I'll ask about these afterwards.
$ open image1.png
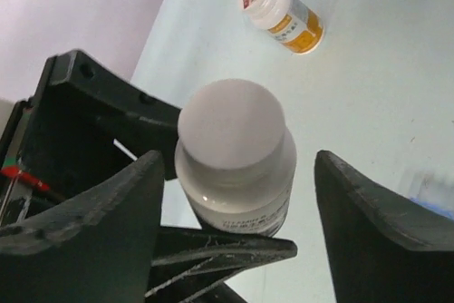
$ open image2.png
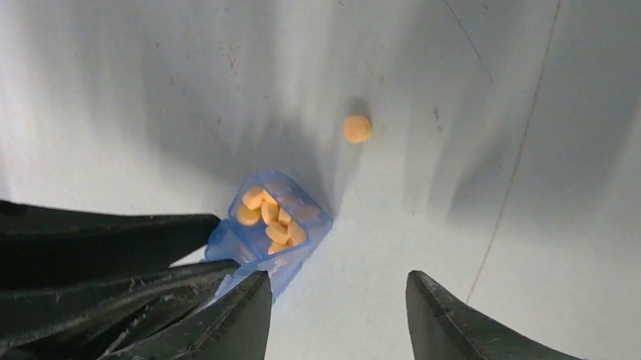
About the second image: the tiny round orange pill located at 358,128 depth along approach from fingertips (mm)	51
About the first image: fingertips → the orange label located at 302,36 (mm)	305
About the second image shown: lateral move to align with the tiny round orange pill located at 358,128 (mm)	right: 8
